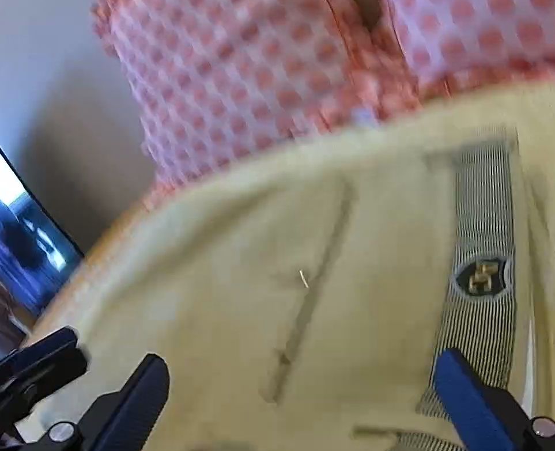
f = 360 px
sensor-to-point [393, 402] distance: 4.3 in
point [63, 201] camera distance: 42.5 in
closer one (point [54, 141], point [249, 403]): point [249, 403]
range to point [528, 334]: 3.7 in
